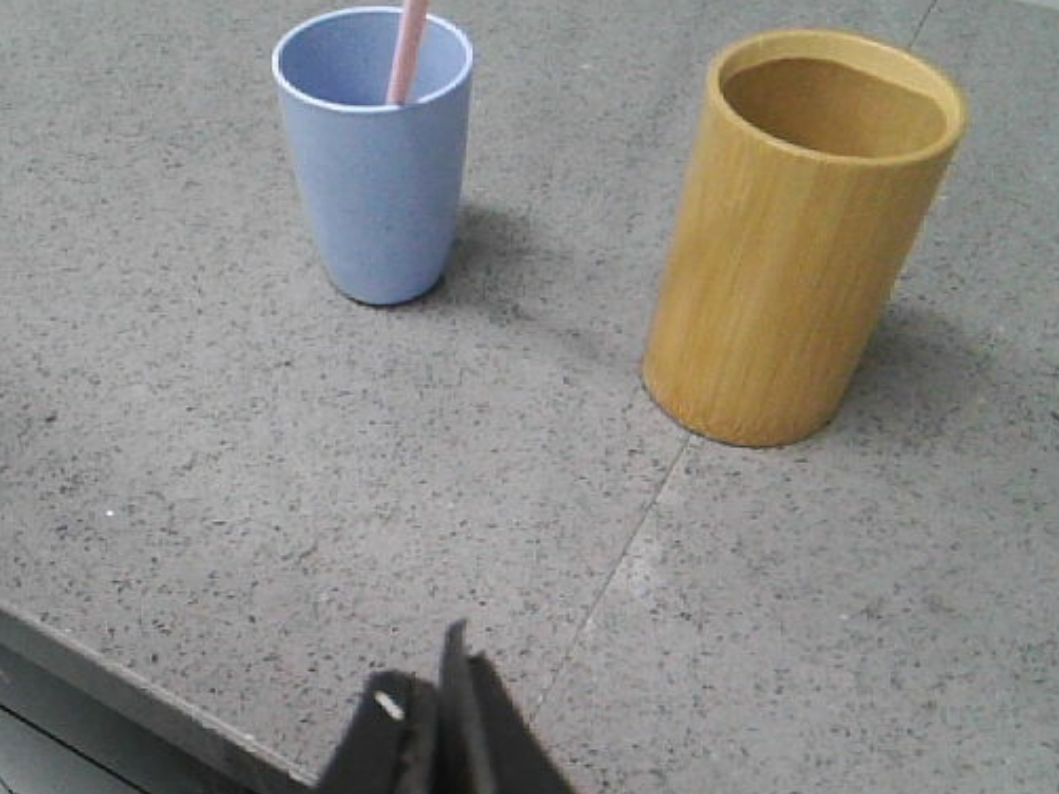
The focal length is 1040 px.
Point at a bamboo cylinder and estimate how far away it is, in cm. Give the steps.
Position in the image: (756, 332)
Edges: (685, 189), (890, 282)
Apparent size = sqrt((890 - 685)**2 + (282 - 189)**2) = 225 px
Real size ~ 7.6 cm
Distance = focal length * real size / apparent size = 1040 * 7.6 / 225 = 35.1 cm
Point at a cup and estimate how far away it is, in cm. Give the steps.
Position in the image: (376, 167)
Edges: (292, 155), (463, 155)
Apparent size = 463 - 292 = 171 px
Real size ~ 6.9 cm
Distance = focal length * real size / apparent size = 1040 * 6.9 / 171 = 42.0 cm
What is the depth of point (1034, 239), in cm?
49.4
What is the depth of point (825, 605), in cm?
36.5
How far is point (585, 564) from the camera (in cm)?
37.7
